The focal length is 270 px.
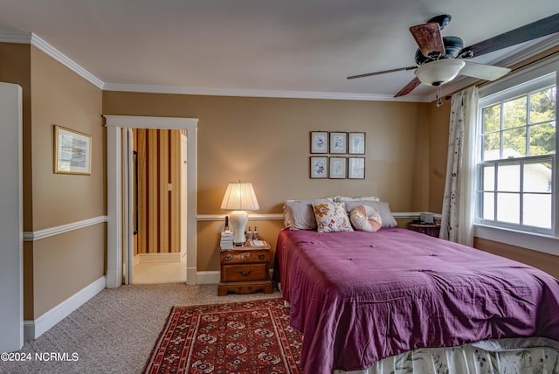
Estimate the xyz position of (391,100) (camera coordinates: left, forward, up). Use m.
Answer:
(-1.52, 3.70, 1.18)

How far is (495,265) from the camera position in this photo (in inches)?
70.9

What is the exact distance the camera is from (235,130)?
11.4ft

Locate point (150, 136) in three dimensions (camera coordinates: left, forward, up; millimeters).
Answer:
(2089, 4430, 815)

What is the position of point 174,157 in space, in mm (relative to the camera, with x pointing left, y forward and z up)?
(1739, 4512, 483)

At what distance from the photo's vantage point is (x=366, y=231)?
3.01m

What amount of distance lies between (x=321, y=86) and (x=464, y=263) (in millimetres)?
2412

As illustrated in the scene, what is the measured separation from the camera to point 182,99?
340 centimetres

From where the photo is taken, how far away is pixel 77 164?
2.75m

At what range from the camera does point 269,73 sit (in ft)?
9.66

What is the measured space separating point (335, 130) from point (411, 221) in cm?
159

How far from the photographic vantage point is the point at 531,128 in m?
2.47

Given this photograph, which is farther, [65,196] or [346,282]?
[65,196]

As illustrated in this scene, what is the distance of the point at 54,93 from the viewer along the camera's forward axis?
2.46 meters

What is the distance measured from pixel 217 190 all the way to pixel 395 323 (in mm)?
2535

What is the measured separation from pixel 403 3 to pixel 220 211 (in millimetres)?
2755

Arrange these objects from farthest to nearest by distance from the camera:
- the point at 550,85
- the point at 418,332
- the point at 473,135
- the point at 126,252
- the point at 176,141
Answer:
the point at 176,141
the point at 126,252
the point at 473,135
the point at 550,85
the point at 418,332

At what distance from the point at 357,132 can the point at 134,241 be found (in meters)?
3.74

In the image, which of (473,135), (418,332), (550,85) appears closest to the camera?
(418,332)

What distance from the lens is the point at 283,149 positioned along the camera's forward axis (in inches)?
140

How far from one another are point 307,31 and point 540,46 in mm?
1963

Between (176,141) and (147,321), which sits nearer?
(147,321)

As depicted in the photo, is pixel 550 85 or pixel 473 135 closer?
pixel 550 85
